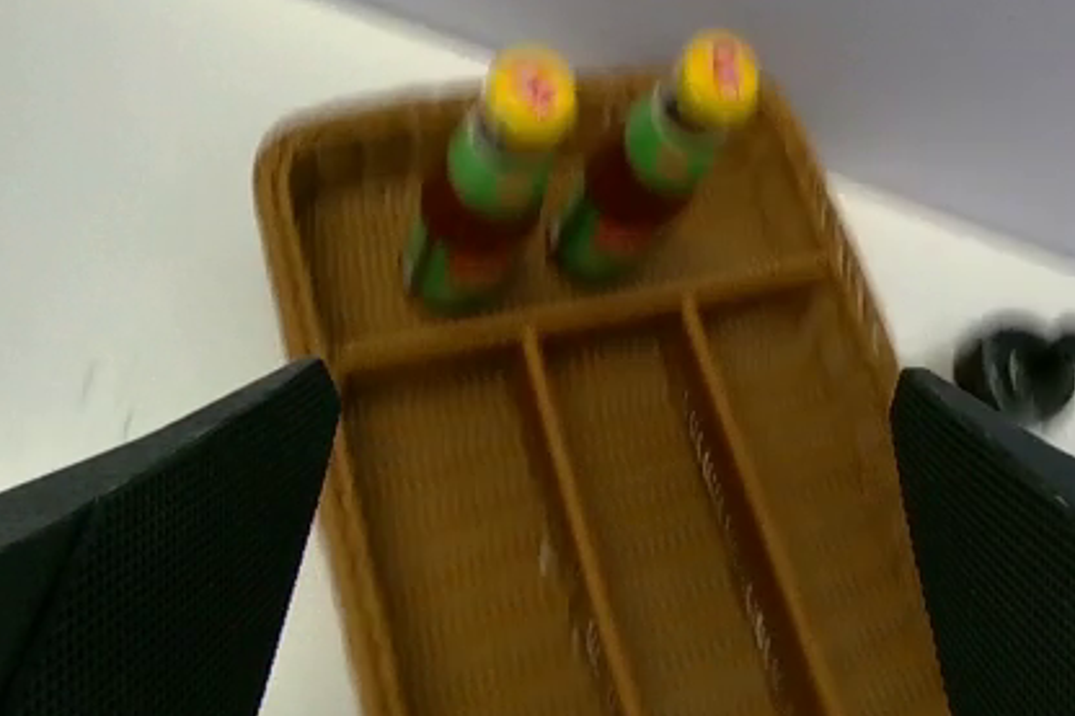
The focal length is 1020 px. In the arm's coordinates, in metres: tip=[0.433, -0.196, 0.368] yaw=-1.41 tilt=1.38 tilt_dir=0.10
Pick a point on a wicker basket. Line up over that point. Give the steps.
Wicker basket: at (678, 438)
Going straight down, the gripper lands at: (391, 652)
Offset right in the image ≈ 0.132 m
Offset up in the image ≈ 0.112 m
Image right, in the arm's axes = (cos(yaw), sin(yaw)) = (cos(-1.41), sin(-1.41)) = (0.160, -0.987)
Image up, in the arm's axes = (-sin(yaw), cos(yaw)) = (0.987, 0.160)
Move = offset right · image right + offset up · image up = 0.132 · (0.160, -0.987) + 0.112 · (0.987, 0.160) = (0.132, -0.112) m
Target = tip + move = (0.433, -0.196) + (0.132, -0.112) = (0.565, -0.308) m
Length of the move = √(0.132² + (-0.112)²) = 0.173 m
Already lined up (within 0.02 m)? 0.173 ≥ 0.02, so no
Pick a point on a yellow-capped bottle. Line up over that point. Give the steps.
Yellow-capped bottle: at (642, 177)
Going straight down, the gripper lands at: (391, 652)
Offset right in the image ≈ 0.072 m
Offset up in the image ≈ 0.186 m
Image right, in the arm's axes = (cos(yaw), sin(yaw)) = (cos(-1.41), sin(-1.41)) = (0.160, -0.987)
Image up, in the arm's axes = (-sin(yaw), cos(yaw)) = (0.987, 0.160)
Move = offset right · image right + offset up · image up = 0.072 · (0.160, -0.987) + 0.186 · (0.987, 0.160) = (0.195, -0.041) m
Target = tip + move = (0.433, -0.196) + (0.195, -0.041) = (0.628, -0.237) m
Length of the move = √(0.195² + (-0.041)²) = 0.199 m
Already lined up (within 0.02 m)? 0.199 ≥ 0.02, so no
